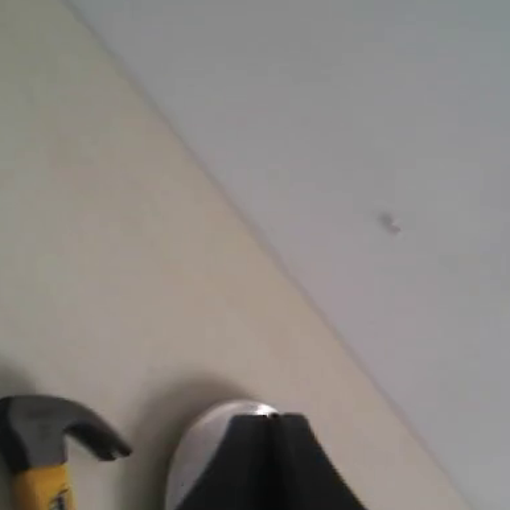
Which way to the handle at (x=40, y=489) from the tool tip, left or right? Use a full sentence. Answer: Relative to the gripper, the handle at (x=40, y=489) is on the left.
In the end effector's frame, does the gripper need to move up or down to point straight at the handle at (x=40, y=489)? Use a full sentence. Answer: For pointing at the handle at (x=40, y=489), the required vertical shift in the gripper frame is down.
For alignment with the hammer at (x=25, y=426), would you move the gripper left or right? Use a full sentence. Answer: To line up with the hammer at (x=25, y=426), the gripper must shift left.
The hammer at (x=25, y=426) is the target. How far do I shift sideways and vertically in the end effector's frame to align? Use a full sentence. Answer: In the gripper's own frame, pointing the fingers straight at the hammer at (x=25, y=426) calls for a shift of 0.12 m left and 0.11 m down.
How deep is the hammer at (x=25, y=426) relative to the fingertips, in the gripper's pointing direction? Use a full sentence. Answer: The hammer at (x=25, y=426) lies ahead of the gripper tips, along the gripper axis, by 0.19 m.
